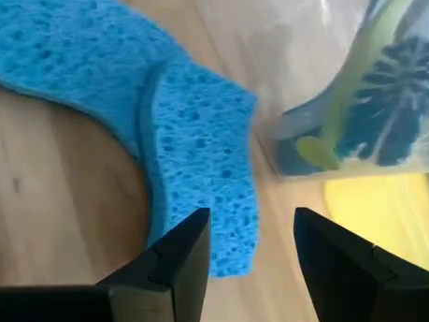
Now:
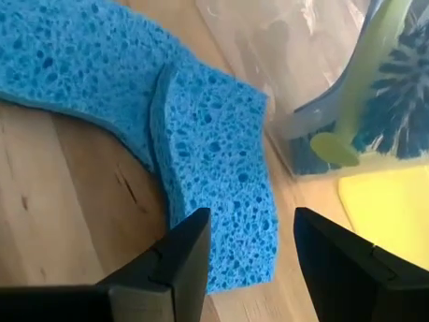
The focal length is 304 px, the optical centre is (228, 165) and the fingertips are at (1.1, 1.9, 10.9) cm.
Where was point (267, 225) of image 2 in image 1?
[247, 221]
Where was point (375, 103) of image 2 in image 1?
[359, 111]
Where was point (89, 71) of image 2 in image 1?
[84, 64]
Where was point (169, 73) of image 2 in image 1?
[161, 70]
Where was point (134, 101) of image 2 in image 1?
[125, 95]
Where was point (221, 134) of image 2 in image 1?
[208, 131]
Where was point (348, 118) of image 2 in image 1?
[332, 124]
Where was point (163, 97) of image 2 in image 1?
[152, 94]
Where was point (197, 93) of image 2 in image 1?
[186, 91]
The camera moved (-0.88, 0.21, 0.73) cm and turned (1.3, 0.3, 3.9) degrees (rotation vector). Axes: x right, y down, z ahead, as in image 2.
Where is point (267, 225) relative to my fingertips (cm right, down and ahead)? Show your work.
Match in image 1: (247, 221)
Lens distortion: small
With the camera's turn undone = (247, 221) rotated by (-1.3, -0.3, -3.9) degrees = (249, 227)
Parallax in x = 249 - 267 = -18 px
Pixels from centre = 249 - 228 = 21 px
Depth = (focal length * move right - pixels from centre * move ahead) / parallax = (304 * (-0.88) - 21 * 0.73) / (-18) = (-267.52 - 15.33) / (-18) = -282.85 / (-18) = 15.7 cm
Right of the camera = (x - centre x) * depth / focal length = (267 - 228) * 15.7 / 304 = 2.0 cm
Down from the camera = (y - centre y) * depth / focal length = (225 - 165) * 15.7 / 304 = 3.1 cm
From the fingertips = (right, down, depth) - fingertips = (2.0, 3.1, 15.7) - (1.1, 1.9, 10.9) = (0.9, 1.2, 4.8) cm
Would the fingertips close on that exact spot? no
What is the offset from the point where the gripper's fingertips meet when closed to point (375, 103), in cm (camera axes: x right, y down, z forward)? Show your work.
Match in image 1: (359, 111)
Lens distortion: small
With the camera's turn undone = (359, 111) rotated by (-1.3, -0.3, -3.9) degrees = (353, 110)
Parallax in x = 353 - 375 = -22 px
Pixels from centre = 353 - 228 = 125 px
Depth = (focal length * move right - pixels from centre * move ahead) / parallax = (304 * (-0.88) - 125 * 0.73) / (-22) = (-267.52 - 91.25) / (-22) = -358.77 / (-22) = 16.3 cm
Right of the camera = (x - centre x) * depth / focal length = (375 - 228) * 16.3 / 304 = 7.9 cm
Down from the camera = (y - centre y) * depth / focal length = (103 - 165) * 16.3 / 304 = -3.3 cm
From the fingertips = (right, down, depth) - fingertips = (7.9, -3.3, 16.3) - (1.1, 1.9, 10.9) = (6.8, -5.2, 5.4) cm
Would the fingertips close on that exact spot? no
